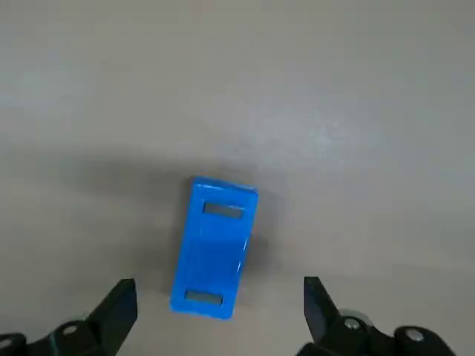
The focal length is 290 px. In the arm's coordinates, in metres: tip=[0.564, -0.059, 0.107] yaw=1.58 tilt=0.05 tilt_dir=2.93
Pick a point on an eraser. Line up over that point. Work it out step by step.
Eraser: at (214, 248)
Where the gripper would land: (226, 243)
Offset right in the picture ~ -0.010 m
Offset up in the picture ~ -0.005 m
Picture right, in the arm's axes = (cos(yaw), sin(yaw)) = (cos(1.58), sin(1.58)) = (-0.009, 1.000)
Picture up, in the arm's axes = (-sin(yaw), cos(yaw)) = (-1.000, -0.009)
Move = offset right * picture right + offset up * picture up = -0.010 * (-0.009, 1.000) + (-0.005) * (-1.000, -0.009) = (0.005, -0.010) m
New position = tip + move = (0.564, -0.059) + (0.005, -0.010) = (0.569, -0.069) m
Distance to move = sqrt(0.005**2 + (-0.010)**2) = 0.011 m
Lined up before the move (within 0.02 m)? 0.011 < 0.02, so yes
